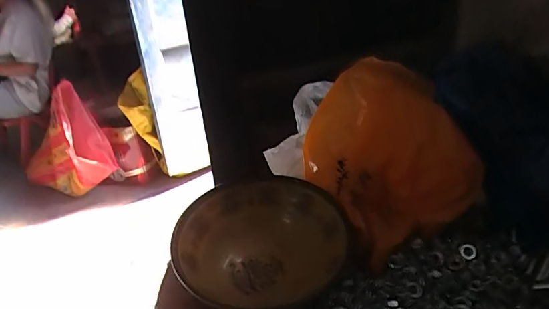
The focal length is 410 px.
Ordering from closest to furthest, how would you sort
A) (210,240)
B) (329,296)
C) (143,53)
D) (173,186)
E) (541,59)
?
(329,296) → (210,240) → (541,59) → (143,53) → (173,186)

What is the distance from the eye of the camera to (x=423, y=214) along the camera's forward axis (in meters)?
0.452

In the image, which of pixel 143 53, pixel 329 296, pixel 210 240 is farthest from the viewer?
pixel 143 53

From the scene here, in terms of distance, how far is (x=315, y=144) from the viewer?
50.8 centimetres

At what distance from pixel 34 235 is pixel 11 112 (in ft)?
2.061

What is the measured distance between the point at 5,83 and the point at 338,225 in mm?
1904

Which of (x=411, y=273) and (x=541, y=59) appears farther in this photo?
(x=541, y=59)

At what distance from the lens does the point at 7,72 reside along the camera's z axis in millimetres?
1911

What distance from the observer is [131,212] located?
1.647 m

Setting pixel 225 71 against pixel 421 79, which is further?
pixel 225 71

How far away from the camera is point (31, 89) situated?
6.397 feet

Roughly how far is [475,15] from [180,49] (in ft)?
3.407

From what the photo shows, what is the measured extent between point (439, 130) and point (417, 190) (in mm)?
69

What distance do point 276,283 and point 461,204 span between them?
0.221 meters

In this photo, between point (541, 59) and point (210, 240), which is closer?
point (210, 240)

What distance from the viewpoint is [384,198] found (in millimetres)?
447

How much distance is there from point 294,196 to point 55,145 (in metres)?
1.405

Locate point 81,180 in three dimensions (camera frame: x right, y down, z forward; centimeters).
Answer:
(-74.7, 9.9, 159.8)

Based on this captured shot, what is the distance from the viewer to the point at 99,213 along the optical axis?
1.608 metres

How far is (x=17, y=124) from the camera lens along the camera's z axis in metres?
1.897

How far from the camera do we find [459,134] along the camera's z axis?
1.409ft

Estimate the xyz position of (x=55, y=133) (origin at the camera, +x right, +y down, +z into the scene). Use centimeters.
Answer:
(-84.1, -8.1, 159.0)

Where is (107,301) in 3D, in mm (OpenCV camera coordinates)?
(-726, 642, 1803)
